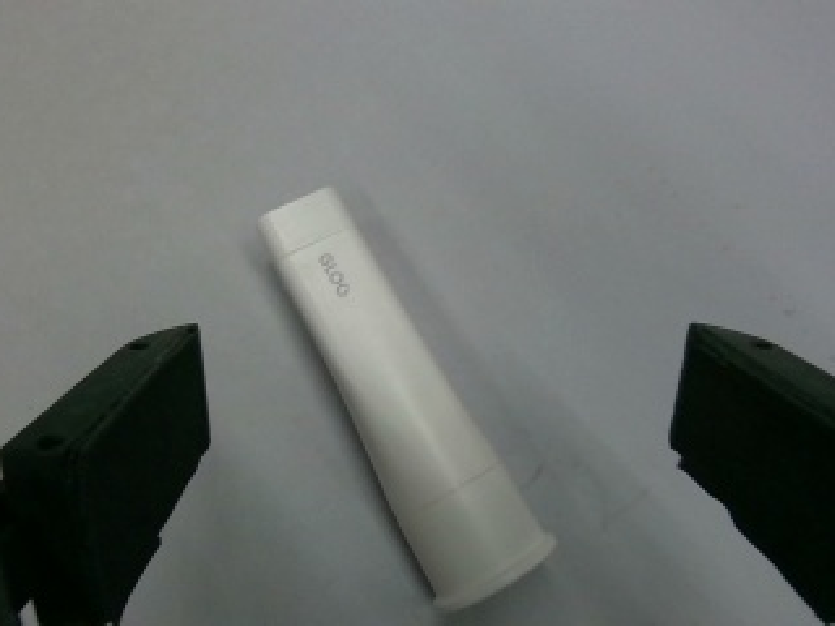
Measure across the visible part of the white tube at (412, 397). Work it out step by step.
True span ~ 9.8 cm
Opposite edges: (314, 190), (502, 586)
Span in the image = sqrt((502 - 314)**2 + (586 - 190)**2) = 438 px
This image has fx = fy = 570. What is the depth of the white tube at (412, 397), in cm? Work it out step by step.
Depth = focal length * true span / span in the image = 570 * 9.8 / 438 = 12.8 cm
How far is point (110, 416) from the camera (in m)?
0.07
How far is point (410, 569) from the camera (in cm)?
12.2
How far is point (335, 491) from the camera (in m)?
0.13
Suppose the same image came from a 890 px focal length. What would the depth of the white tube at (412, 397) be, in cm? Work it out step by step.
Depth = focal length * true span / span in the image = 890 * 9.8 / 438 = 19.9 cm
